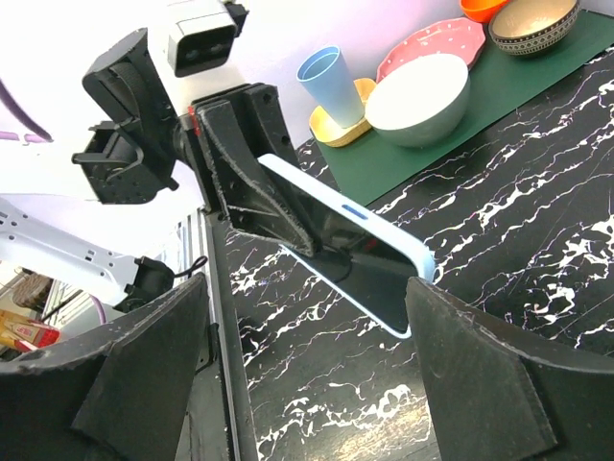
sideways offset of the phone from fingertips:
3.6cm right
